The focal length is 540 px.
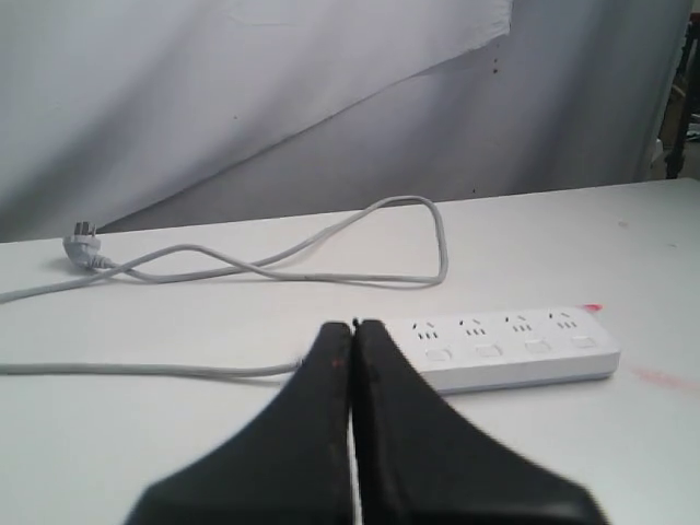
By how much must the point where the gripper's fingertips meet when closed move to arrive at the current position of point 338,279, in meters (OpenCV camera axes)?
(-0.012, 0.012, 0.452)

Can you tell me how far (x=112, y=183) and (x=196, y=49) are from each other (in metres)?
0.245

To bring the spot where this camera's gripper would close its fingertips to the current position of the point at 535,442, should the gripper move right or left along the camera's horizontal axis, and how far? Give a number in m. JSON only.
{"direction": "right", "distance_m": 0.131}

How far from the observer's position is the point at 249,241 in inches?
25.40

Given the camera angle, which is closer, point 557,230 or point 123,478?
point 123,478

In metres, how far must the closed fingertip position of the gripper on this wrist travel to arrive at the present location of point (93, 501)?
0.290

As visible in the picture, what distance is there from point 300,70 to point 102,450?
68.7 centimetres

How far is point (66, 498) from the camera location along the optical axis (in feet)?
1.081

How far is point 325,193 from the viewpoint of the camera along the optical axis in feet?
3.316

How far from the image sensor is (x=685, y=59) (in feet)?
4.033

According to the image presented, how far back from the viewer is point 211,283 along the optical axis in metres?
0.556

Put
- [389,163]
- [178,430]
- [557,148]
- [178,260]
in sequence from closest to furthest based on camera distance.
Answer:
[178,430]
[178,260]
[389,163]
[557,148]

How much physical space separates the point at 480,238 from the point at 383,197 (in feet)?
1.335

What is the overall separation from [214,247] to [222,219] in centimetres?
33.5

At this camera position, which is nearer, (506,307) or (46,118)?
(506,307)

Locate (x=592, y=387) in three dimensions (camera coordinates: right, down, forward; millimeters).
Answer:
(197, 121, 438)

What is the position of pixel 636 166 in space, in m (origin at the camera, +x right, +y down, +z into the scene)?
(0.694, -0.172, 1.310)

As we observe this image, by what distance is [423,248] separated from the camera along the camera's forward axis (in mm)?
649

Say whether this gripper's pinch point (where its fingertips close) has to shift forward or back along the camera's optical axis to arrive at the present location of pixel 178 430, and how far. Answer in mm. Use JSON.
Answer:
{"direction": "forward", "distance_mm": 262}

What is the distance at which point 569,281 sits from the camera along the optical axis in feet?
1.953

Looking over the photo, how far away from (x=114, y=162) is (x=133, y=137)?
5.0 centimetres

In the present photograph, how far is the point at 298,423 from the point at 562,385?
41.7 centimetres

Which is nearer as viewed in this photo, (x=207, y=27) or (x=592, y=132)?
(x=207, y=27)

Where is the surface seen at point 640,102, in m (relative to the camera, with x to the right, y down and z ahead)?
(0.660, -0.307, 1.229)

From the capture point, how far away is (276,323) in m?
0.497

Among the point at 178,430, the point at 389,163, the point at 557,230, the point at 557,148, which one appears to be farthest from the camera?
the point at 557,148

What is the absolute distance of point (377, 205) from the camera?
76.1 cm
